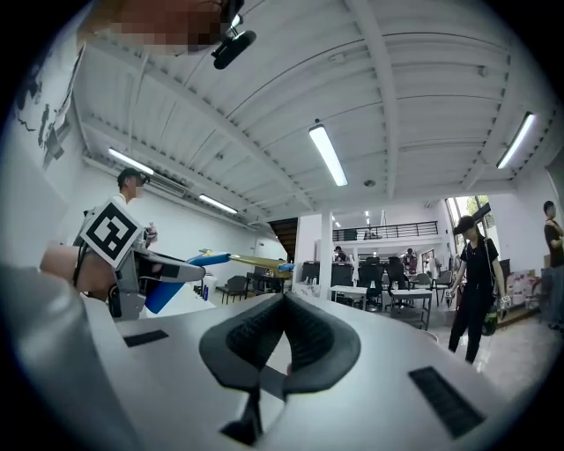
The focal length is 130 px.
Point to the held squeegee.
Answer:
(189, 262)

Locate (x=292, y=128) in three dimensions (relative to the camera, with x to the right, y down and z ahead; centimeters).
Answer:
(12.2, -145.8, 173.1)

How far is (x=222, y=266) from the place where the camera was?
502.4 cm

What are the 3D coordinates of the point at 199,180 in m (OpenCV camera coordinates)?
(-2.162, -1.169, 2.991)

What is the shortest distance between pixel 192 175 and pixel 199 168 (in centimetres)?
30.2

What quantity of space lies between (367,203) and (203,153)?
13.037ft

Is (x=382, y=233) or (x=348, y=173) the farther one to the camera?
(x=382, y=233)

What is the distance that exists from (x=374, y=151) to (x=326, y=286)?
3.01 metres

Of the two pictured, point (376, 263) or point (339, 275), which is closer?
point (376, 263)

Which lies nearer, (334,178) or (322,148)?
(322,148)

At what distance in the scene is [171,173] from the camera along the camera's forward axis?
2933 millimetres

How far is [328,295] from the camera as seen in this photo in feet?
9.46

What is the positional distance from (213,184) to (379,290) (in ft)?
15.88

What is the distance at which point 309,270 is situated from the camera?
3.60 meters

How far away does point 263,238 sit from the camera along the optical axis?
6.07 metres

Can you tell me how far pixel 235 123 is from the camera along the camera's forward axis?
66.81 inches

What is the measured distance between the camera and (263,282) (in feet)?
13.62

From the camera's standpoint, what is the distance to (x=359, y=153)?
6.435 ft
